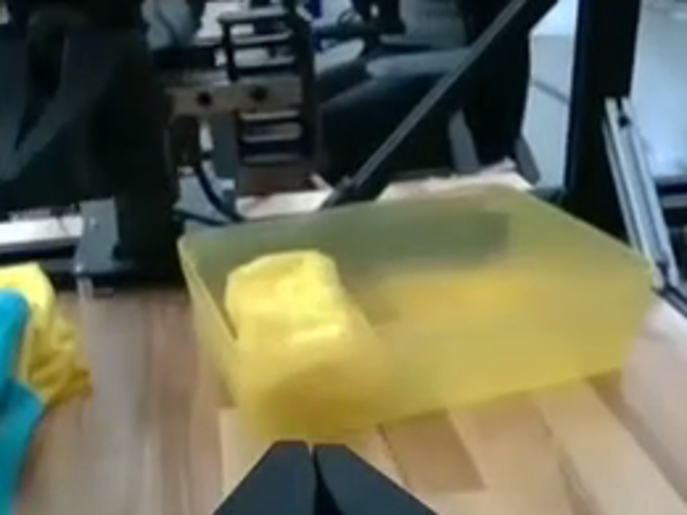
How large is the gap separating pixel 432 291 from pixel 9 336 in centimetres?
28.8

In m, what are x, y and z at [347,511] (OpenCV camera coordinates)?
(0.000, 0.025, 0.082)

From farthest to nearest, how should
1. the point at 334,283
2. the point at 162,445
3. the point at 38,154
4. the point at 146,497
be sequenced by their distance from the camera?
the point at 334,283, the point at 162,445, the point at 146,497, the point at 38,154

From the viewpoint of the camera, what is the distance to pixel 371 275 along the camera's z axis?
63.4cm

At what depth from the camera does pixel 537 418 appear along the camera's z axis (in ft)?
1.614

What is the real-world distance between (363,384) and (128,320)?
0.232 m

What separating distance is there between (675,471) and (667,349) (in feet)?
0.420

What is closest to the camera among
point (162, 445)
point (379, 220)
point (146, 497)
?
point (146, 497)

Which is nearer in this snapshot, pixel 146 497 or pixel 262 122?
pixel 262 122

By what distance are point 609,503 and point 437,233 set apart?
267mm

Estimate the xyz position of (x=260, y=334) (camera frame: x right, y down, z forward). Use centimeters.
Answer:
(-5.0, 4.6, 50.6)

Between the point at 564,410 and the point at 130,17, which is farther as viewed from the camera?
the point at 564,410

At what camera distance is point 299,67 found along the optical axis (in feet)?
1.061

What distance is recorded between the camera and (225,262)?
2.013 ft

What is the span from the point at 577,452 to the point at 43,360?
0.317 metres

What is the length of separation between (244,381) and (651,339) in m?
0.274

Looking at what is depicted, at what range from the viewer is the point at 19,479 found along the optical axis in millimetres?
448

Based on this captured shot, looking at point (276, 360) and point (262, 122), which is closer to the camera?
point (262, 122)

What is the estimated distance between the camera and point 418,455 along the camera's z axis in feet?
1.514

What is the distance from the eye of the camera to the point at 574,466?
0.450m

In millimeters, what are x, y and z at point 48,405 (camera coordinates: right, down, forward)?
(-186, 93, 516)

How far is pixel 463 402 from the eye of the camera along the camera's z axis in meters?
0.502

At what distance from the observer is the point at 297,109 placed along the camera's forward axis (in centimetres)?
32.5
